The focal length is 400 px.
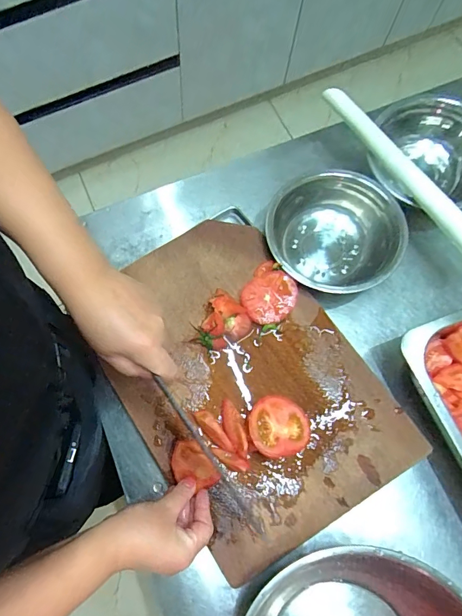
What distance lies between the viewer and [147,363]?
358 mm

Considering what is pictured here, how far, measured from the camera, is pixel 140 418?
0.470 m

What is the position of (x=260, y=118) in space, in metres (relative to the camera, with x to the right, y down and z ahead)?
(0.091, -0.722, 1.684)

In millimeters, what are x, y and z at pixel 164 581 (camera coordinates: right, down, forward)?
(-80, 324, 435)

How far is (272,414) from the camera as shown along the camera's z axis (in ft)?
1.490

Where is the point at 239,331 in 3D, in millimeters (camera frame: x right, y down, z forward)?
(5, 34, 511)

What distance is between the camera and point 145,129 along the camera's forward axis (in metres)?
1.549

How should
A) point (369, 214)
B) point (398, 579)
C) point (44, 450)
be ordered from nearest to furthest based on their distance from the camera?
1. point (44, 450)
2. point (398, 579)
3. point (369, 214)

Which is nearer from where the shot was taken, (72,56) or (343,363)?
(343,363)

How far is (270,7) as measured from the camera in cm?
115.1

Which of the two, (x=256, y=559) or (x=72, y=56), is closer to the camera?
(x=256, y=559)

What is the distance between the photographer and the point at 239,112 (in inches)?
65.47

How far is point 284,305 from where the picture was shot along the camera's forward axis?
0.521 metres

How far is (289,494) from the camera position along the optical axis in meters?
0.450

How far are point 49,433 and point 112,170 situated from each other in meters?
1.383

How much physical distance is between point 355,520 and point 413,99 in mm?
576

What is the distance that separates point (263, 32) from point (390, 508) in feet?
4.092

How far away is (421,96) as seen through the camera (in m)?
0.647

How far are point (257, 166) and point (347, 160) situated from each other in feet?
0.424

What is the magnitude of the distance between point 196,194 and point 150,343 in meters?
0.343

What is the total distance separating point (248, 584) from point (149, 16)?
1.228 m

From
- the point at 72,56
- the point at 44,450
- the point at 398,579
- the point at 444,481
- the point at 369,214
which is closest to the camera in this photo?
the point at 44,450

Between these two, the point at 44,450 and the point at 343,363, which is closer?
the point at 44,450
